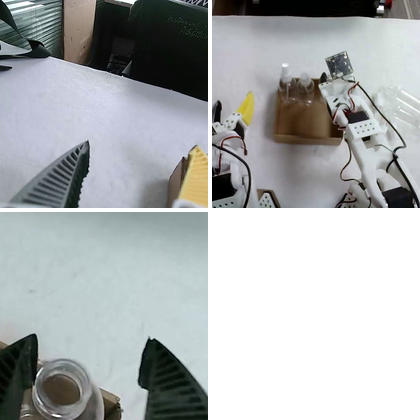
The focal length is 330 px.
Question: Which one is closer up, the spot at (140,391) or the spot at (22,212)?
Answer: the spot at (140,391)

Question: What's the distance to the spot at (80,346) from the camera position (cm)?
Answer: about 25.5 cm

Question: Estimate, in the real 3D scene, the distance from the spot at (48,214) to the spot at (140,391). Use cm.
Answer: about 19.9 cm

Question: dist the spot at (80,346) to the spot at (194,313) (cm)?
Answer: about 11.0 cm

